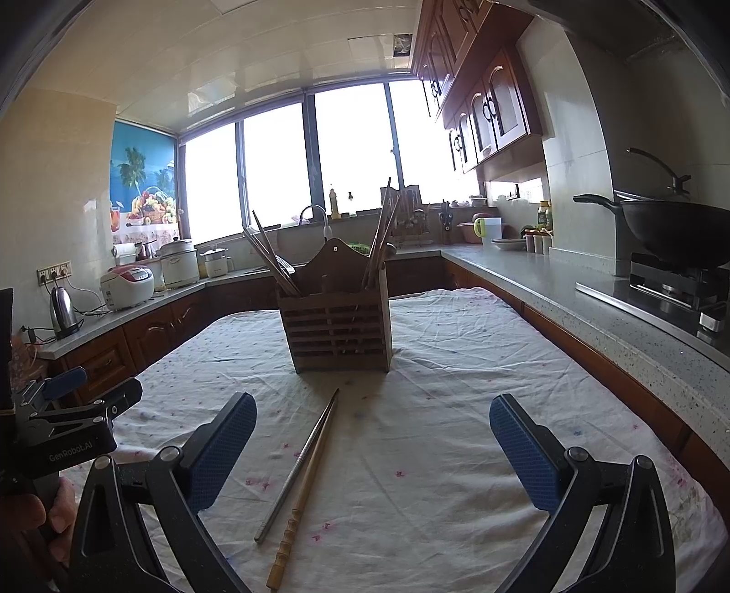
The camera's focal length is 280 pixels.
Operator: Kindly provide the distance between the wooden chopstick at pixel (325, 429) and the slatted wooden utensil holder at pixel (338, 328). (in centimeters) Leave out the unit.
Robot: 14.7
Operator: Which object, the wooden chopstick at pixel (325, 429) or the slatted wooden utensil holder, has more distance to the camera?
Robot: slatted wooden utensil holder
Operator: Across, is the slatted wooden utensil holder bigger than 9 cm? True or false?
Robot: True
